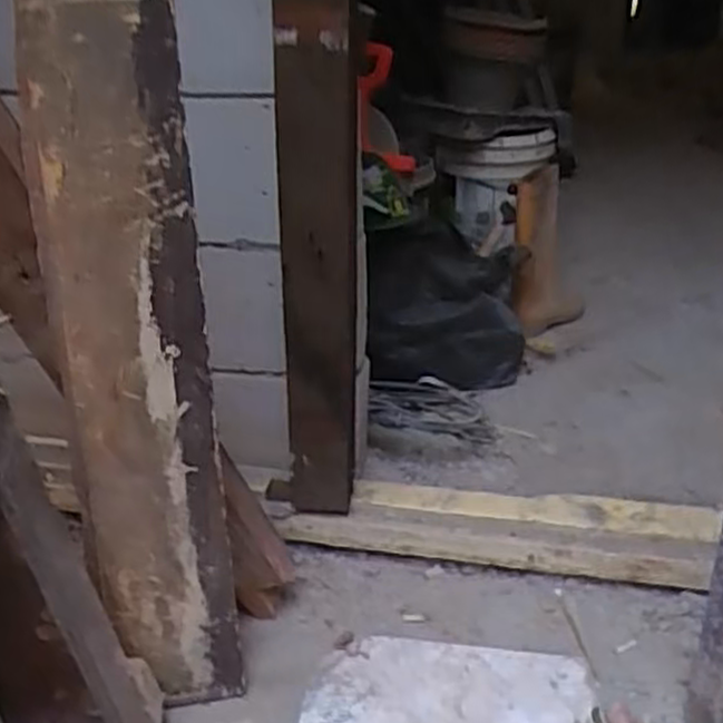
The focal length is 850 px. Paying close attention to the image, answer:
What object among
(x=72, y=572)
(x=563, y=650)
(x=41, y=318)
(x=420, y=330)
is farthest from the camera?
(x=420, y=330)

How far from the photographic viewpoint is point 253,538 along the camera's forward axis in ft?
3.407

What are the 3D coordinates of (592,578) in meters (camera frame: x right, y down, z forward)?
(0.305, 0.287, 1.136)

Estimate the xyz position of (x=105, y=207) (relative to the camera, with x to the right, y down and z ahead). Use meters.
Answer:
(-0.252, -0.151, 0.838)

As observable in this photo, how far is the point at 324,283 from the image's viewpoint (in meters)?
1.043

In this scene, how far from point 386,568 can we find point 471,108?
3.556 feet

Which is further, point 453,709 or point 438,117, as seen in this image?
point 438,117

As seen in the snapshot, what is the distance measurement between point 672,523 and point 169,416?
68.4 centimetres

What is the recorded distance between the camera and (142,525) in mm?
914

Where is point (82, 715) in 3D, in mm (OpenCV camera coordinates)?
(-264, 336, 810)

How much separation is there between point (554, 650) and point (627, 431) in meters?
0.571

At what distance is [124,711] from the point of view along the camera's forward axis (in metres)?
0.822

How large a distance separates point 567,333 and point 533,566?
0.791 meters

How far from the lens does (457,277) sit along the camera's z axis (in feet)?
5.210

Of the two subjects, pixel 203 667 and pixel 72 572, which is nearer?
pixel 72 572

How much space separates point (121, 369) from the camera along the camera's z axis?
0.879 meters

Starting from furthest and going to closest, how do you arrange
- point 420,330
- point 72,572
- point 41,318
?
point 420,330
point 41,318
point 72,572

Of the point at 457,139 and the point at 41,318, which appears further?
the point at 457,139

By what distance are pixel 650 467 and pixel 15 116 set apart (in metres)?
1.075

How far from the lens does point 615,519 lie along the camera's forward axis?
3.800 ft

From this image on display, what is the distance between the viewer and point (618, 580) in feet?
3.696

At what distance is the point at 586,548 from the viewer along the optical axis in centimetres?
112.5

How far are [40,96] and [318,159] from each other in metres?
0.341
